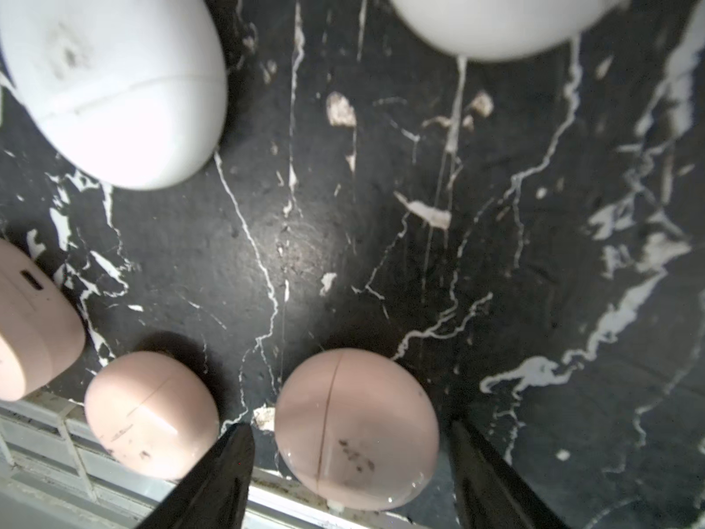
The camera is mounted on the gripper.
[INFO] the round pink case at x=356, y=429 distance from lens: 3.1 inches.
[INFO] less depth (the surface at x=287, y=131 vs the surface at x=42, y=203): The surface at x=287, y=131.
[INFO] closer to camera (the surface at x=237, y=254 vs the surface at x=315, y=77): The surface at x=315, y=77.
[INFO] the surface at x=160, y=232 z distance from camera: 3.8 inches.
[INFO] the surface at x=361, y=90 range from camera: 2.7 inches.
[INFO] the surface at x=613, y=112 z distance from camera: 2.4 inches.
